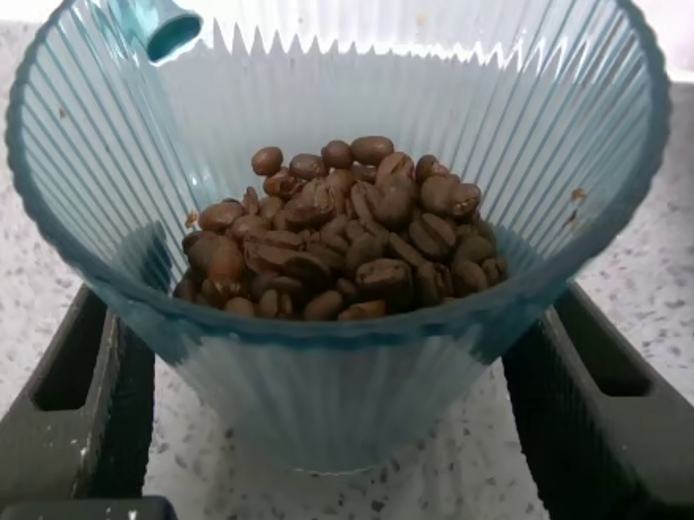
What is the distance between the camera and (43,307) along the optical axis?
18.4 centimetres

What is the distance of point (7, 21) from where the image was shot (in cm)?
29.0

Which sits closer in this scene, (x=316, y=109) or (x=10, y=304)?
(x=316, y=109)

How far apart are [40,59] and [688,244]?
0.699 ft

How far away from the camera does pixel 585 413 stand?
8.3 centimetres

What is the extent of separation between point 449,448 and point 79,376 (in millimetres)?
116

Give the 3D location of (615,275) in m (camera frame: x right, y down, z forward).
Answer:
(0.094, 0.006, 0.193)

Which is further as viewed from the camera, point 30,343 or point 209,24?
point 30,343

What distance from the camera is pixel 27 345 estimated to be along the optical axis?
0.573 ft

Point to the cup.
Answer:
(335, 220)

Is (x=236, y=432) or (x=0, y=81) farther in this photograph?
(x=0, y=81)

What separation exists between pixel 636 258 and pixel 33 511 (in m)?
0.201

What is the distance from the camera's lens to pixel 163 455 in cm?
15.6

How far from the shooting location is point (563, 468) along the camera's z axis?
9.0 cm

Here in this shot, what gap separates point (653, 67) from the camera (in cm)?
8.0

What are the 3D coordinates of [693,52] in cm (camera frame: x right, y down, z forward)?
(14.8, -8.9, 24.2)

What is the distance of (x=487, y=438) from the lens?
0.162m

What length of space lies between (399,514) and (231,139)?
0.381 feet
